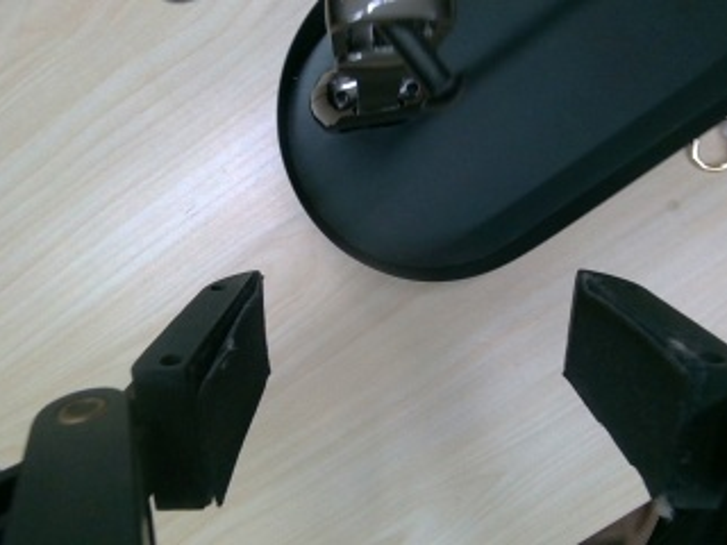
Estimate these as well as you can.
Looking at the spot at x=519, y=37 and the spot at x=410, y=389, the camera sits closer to the spot at x=519, y=37.
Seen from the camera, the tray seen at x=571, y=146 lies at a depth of 10.1 inches.
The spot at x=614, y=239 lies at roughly 10.6 inches from the camera.
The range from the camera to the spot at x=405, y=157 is 10.2 inches.
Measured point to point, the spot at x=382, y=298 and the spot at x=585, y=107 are 5.7 inches apart.
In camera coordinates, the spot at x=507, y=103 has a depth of 10.0 inches.
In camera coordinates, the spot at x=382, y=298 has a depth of 10.8 inches.
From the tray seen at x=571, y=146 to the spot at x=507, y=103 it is 1.6 inches.
